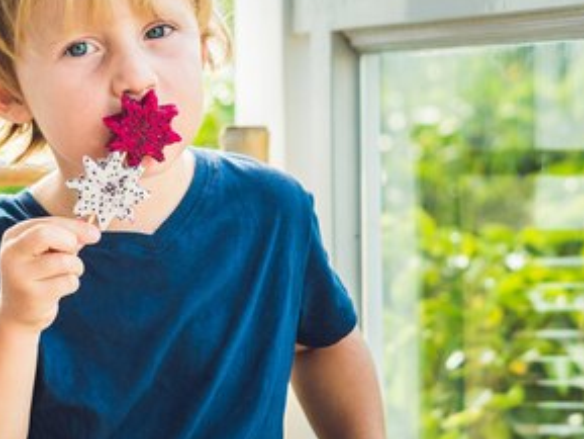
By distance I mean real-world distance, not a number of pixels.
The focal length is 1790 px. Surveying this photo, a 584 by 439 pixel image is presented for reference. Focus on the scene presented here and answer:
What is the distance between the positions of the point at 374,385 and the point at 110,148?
1.11 ft

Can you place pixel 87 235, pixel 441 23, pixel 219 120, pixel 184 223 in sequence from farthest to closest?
pixel 219 120, pixel 441 23, pixel 184 223, pixel 87 235

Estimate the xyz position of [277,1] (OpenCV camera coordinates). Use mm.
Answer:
(-14, -211, 1723)

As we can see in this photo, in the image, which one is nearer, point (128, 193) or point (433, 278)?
point (128, 193)

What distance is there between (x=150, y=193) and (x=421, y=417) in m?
0.49

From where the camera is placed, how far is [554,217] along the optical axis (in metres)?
1.49

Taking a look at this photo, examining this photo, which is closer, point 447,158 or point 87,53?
point 87,53

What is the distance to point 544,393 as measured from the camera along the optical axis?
152cm

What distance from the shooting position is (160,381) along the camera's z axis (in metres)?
1.27

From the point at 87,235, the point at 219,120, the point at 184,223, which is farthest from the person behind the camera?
the point at 219,120

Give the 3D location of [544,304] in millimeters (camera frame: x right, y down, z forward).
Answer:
(215, 72, 1527)

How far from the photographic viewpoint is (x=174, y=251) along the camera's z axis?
50.6 inches

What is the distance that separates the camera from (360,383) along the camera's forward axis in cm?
137

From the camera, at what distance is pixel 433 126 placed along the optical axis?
1624 mm

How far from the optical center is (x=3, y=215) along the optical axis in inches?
50.9

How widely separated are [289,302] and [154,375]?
0.12 metres

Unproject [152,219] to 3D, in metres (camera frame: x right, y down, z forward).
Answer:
(-0.10, 0.00, 1.29)

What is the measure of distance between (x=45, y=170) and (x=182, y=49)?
1.32 feet

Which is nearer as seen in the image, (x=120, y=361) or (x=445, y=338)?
(x=120, y=361)

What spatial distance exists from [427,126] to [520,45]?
17 centimetres

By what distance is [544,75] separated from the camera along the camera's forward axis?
1466 millimetres

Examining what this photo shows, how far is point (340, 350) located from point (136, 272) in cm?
19

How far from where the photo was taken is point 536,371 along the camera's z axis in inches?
60.4
